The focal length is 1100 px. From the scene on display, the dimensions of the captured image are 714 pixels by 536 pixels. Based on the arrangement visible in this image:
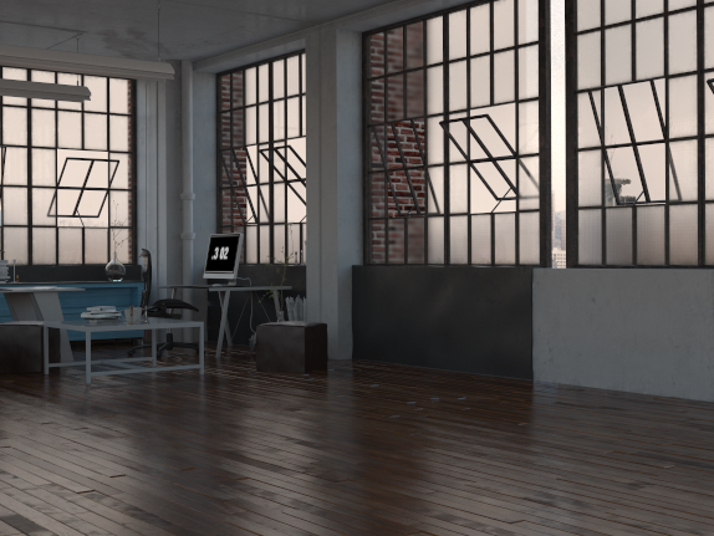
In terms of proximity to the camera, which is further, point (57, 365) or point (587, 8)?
point (57, 365)

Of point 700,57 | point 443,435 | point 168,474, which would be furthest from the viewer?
point 700,57

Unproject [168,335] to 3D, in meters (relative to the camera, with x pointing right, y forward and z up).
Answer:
(-1.90, 11.45, -0.68)

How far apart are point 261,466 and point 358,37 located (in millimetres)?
6353

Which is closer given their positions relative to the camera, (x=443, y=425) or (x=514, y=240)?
(x=443, y=425)

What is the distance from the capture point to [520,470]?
5024mm

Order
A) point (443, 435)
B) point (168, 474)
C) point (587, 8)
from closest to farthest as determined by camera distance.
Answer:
point (168, 474)
point (443, 435)
point (587, 8)

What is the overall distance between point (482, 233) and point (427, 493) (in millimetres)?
4972

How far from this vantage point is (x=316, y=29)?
429 inches

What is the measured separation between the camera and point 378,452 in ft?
18.3

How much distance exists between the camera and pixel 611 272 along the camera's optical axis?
7933mm

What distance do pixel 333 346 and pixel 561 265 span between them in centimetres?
3225

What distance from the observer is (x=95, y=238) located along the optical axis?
1337cm

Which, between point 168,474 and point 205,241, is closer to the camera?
point 168,474

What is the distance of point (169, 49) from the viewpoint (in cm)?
1226

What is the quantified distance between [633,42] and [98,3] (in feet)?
16.0

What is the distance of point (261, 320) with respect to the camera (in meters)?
12.2

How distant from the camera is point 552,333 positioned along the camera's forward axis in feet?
27.7

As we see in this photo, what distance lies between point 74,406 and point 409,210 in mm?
3861

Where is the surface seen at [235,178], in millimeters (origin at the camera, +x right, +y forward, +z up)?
(-1385, 12893, 1033)

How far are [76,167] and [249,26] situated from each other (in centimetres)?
317

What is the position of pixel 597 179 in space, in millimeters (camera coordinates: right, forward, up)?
(1822, 8227, 670)

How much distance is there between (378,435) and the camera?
608cm
